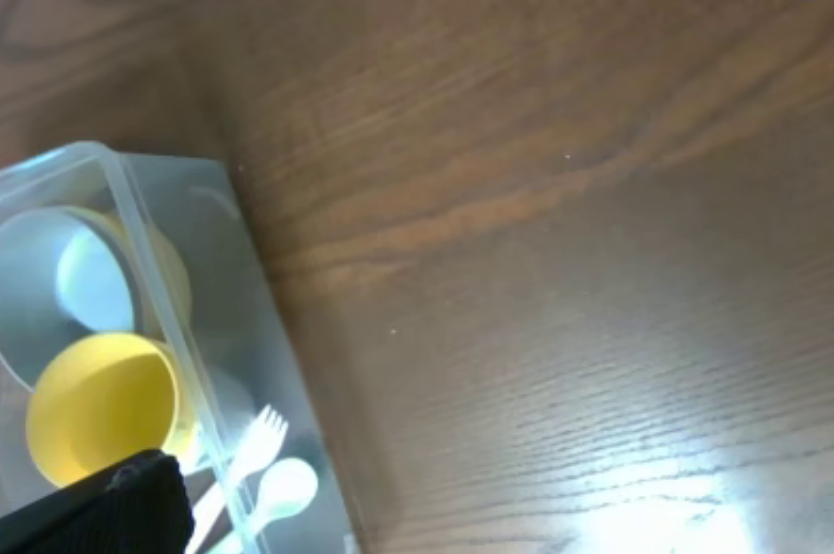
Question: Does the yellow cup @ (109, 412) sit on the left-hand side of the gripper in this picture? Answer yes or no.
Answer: yes

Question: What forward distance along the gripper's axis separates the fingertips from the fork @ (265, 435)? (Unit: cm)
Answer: around 24.1 centimetres

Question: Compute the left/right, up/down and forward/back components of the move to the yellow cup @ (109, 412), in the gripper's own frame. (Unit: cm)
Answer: left by 21.0 centimetres, down by 14.9 centimetres, forward by 22.1 centimetres

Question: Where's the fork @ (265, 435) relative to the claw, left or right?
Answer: left

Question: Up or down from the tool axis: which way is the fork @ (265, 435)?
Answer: down

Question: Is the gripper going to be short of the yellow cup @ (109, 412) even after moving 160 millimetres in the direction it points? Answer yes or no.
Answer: yes

